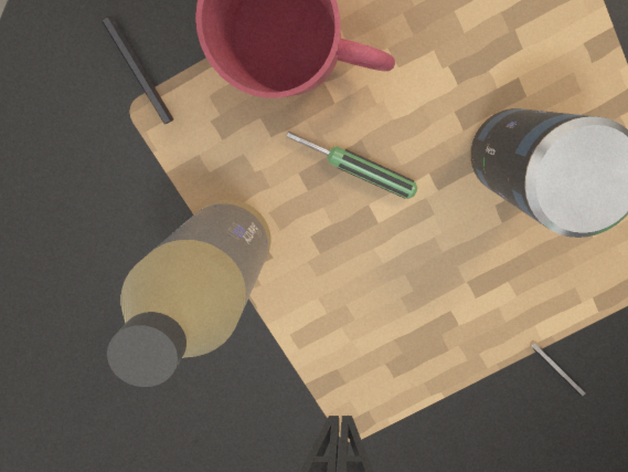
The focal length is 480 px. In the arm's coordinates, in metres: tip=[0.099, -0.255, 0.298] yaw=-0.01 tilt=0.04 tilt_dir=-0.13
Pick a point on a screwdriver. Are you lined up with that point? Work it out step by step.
Screwdriver: pixel (363, 168)
Going straight down, the gripper lands at: (340, 212)
Offset right in the picture ≈ 0.018 m
Offset up in the picture ≈ 0.037 m
Picture right, in the arm's axes = (cos(yaw), sin(yaw)) = (cos(-0.01), sin(-0.01)) = (1.000, -0.010)
Picture up, in the arm's axes = (-sin(yaw), cos(yaw)) = (0.010, 1.000)
Move = offset right × picture right + offset up × picture up = 0.018 × (1.000, -0.010) + 0.037 × (0.010, 1.000) = (0.018, 0.037) m
Goal = tip + move = (0.099, -0.255) + (0.018, 0.037) = (0.117, -0.218) m
Distance to move = √(0.018² + 0.037²) = 0.041 m
Lined up (within 0.02 m)? 0.041 ≥ 0.02, so no
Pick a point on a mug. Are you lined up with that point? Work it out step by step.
Mug: pixel (275, 24)
Going straight down, the gripper lands at: (340, 212)
Offset right in the picture ≈ -0.042 m
Offset up in the picture ≈ 0.139 m
Picture right, in the arm's axes = (cos(yaw), sin(yaw)) = (cos(-0.01), sin(-0.01)) = (1.000, -0.010)
Picture up, in the arm's axes = (-sin(yaw), cos(yaw)) = (0.010, 1.000)
Move = offset right × picture right + offset up × picture up = -0.042 × (1.000, -0.010) + 0.139 × (0.010, 1.000) = (-0.041, 0.139) m
Goal = tip + move = (0.099, -0.255) + (-0.041, 0.139) = (0.058, -0.116) m
Distance to move = √((-0.041)² + 0.139²) = 0.145 m
Lined up (within 0.02 m)? 0.145 ≥ 0.02, so no
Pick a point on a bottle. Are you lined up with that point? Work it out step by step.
Bottle: pixel (189, 292)
Going straight down, the gripper lands at: (340, 212)
Offset right in the picture ≈ -0.075 m
Offset up in the picture ≈ -0.003 m
Picture right, in the arm's axes = (cos(yaw), sin(yaw)) = (cos(-0.01), sin(-0.01)) = (1.000, -0.010)
Picture up, in the arm's axes = (-sin(yaw), cos(yaw)) = (0.010, 1.000)
Move = offset right × picture right + offset up × picture up = -0.075 × (1.000, -0.010) + (-0.003) × (0.010, 1.000) = (-0.075, -0.002) m
Goal = tip + move = (0.099, -0.255) + (-0.075, -0.002) = (0.024, -0.257) m
Distance to move = √((-0.075)² + (-0.002)²) = 0.075 m
Lined up (within 0.02 m)? 0.075 ≥ 0.02, so no
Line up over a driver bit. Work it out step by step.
Driver bit: pixel (137, 70)
Going straight down, the gripper lands at: (340, 212)
Offset right in the picture ≈ -0.140 m
Offset up in the picture ≈ 0.109 m
Picture right, in the arm's axes = (cos(yaw), sin(yaw)) = (cos(-0.01), sin(-0.01)) = (1.000, -0.010)
Picture up, in the arm's axes = (-sin(yaw), cos(yaw)) = (0.010, 1.000)
Move = offset right × picture right + offset up × picture up = -0.140 × (1.000, -0.010) + 0.109 × (0.010, 1.000) = (-0.139, 0.110) m
Goal = tip + move = (0.099, -0.255) + (-0.139, 0.110) = (-0.040, -0.145) m
Distance to move = √((-0.139)² + 0.110²) = 0.177 m
Lined up before moving (within 0.02 m)? 0.177 ≥ 0.02, so no
